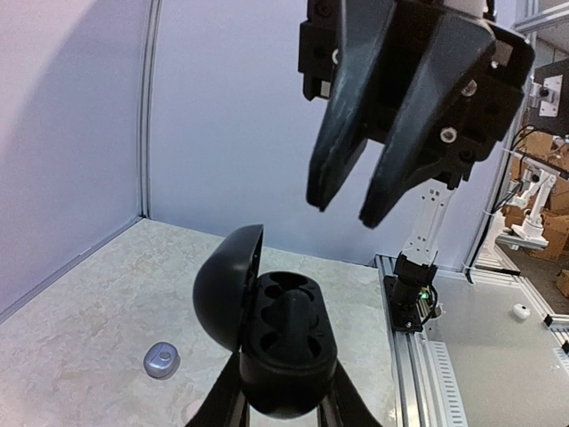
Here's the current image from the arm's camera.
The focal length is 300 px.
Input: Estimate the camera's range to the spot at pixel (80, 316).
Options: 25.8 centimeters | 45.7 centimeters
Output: 45.7 centimeters
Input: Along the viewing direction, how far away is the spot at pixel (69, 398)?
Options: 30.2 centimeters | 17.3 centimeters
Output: 30.2 centimeters
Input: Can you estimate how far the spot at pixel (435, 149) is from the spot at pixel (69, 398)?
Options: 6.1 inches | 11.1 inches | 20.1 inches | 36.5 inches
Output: 20.1 inches
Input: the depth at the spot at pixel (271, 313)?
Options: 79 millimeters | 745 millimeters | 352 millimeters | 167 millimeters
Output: 79 millimeters
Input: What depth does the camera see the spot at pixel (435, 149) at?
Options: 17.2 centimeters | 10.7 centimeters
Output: 10.7 centimeters
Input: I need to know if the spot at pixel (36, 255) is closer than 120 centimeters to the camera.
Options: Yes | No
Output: Yes
